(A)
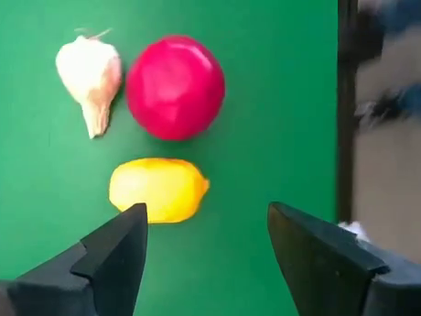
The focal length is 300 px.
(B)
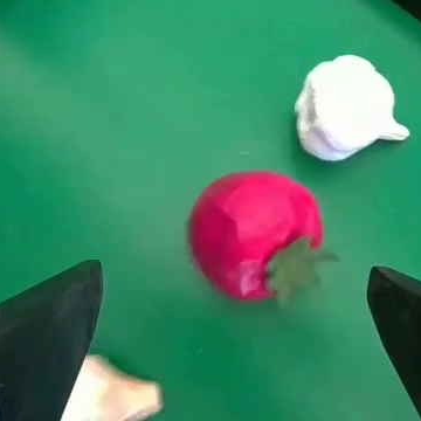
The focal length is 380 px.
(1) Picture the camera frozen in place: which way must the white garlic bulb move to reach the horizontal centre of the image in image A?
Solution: right
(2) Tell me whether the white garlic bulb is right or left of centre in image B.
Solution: right
